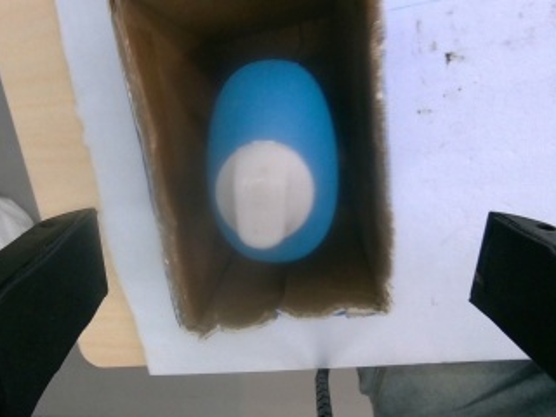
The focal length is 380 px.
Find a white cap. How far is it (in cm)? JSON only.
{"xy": [264, 195], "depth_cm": 11.5}
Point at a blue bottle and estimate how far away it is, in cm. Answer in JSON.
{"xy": [273, 131], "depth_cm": 13.1}
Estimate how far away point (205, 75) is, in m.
0.255
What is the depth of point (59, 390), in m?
1.283
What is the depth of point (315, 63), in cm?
28.9
